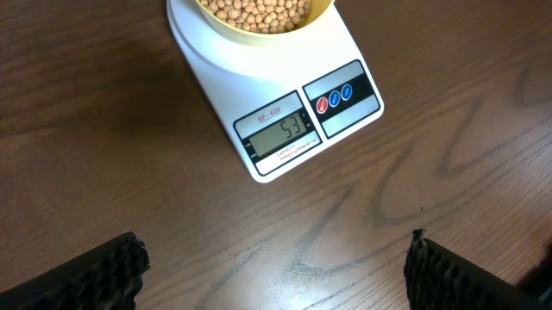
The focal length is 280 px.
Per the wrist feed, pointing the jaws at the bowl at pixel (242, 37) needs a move up.
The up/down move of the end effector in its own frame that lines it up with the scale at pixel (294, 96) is 0.3 in up.
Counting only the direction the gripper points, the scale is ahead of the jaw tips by 7.2 in.
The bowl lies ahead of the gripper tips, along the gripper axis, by 5.7 in.
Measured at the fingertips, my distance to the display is 6.7 in.
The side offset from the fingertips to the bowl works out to 1.0 in to the left.
